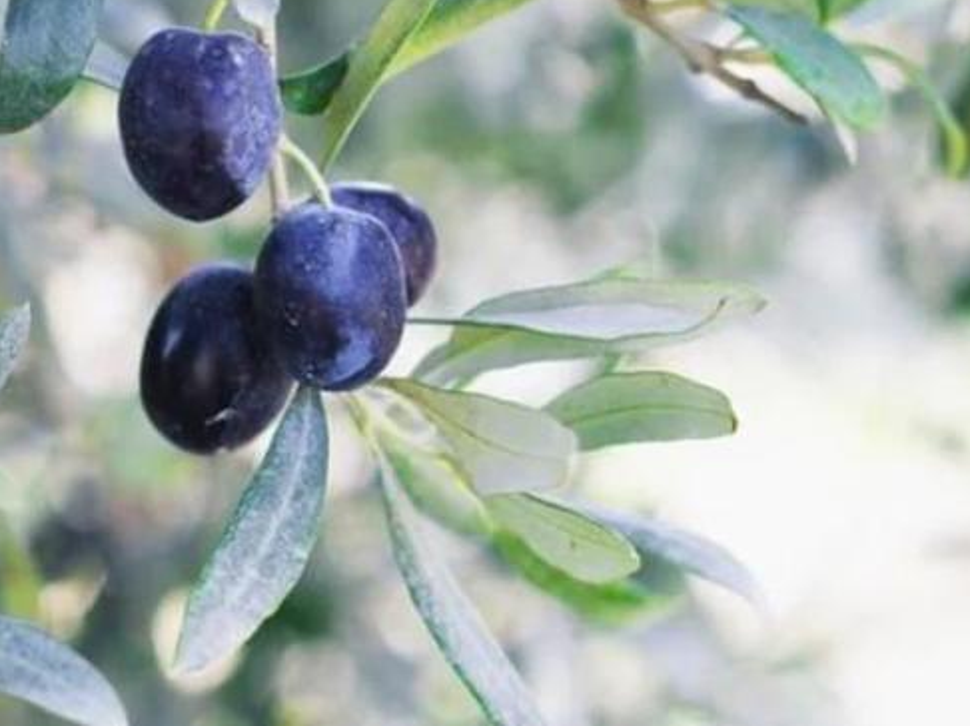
The z-distance from the camera to the olive cluster located at (294, 272) is 41.1 cm.
Looking through the camera, the dark purple fruit located at (200, 120) is about 41.0 cm away.
Seen from the camera, the point at (48, 60) lies at a depth of 41.9 cm.
The image puts the point at (208, 334) at a depth of 43.6 cm.
From the lens, the point at (236, 122) is about 41.0 cm away.
Going straight from the point at (208, 334) to the olive cluster located at (294, 272) covers 3.0 cm.
